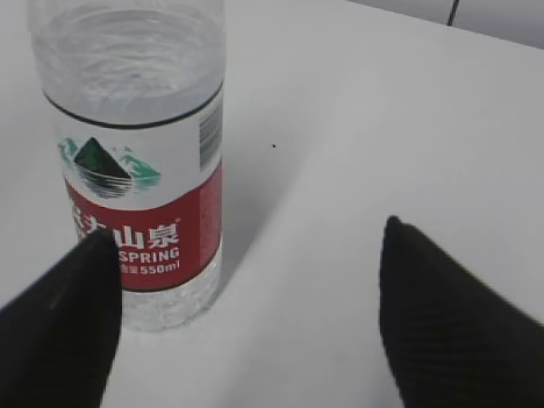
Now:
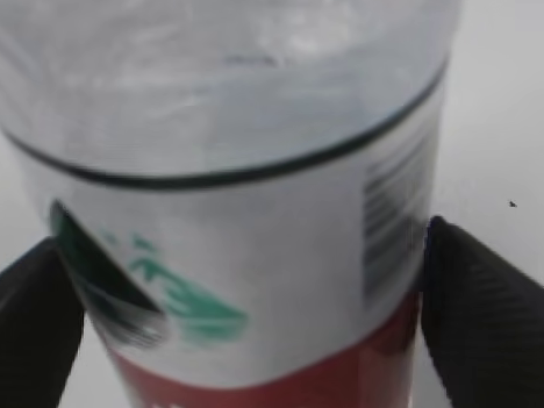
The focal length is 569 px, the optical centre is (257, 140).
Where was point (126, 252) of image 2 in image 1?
[119, 154]
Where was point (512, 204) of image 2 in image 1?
[273, 145]
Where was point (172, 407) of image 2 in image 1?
[124, 226]
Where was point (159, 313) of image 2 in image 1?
[129, 177]
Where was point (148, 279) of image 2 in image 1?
[126, 163]
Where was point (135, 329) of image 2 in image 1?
[115, 188]
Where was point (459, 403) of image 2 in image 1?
on the gripper
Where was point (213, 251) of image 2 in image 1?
[150, 150]
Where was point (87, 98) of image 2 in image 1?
out of view
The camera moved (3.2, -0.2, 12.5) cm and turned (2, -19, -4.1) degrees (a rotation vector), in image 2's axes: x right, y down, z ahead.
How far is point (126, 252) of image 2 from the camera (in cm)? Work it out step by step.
In image 1: (119, 154)
Lens distortion: small
With the camera's turn undone = (119, 154) rotated by (-2, 19, 4.1) degrees = (309, 171)
Shift in x = 309 − 126 = 183 px
Pixels from centre = 309 − 257 = 52 px
Depth = (focal length × move right − pixels from centre × move ahead) / shift = (569 × 3.2 − 52 × 12.5) / 183 = (1820.8 − 650) / 183 = 1170.8 / 183 = 6.4 cm
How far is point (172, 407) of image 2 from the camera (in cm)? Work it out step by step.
In image 1: (124, 226)
Lens distortion: small
With the camera's turn undone = (124, 226) rotated by (-2, 19, 4.1) degrees = (308, 242)
Shift in y = 242 − 407 = -165 px
Pixels from centre = 242 − 140 = 102 px
Depth = (focal length × move down − pixels from centre × move ahead) / shift = (569 × (-0.2) − 102 × 12.5) / (-165) = (-113.8 − 1275) / (-165) = -1388.8 / (-165) = 8.4 cm
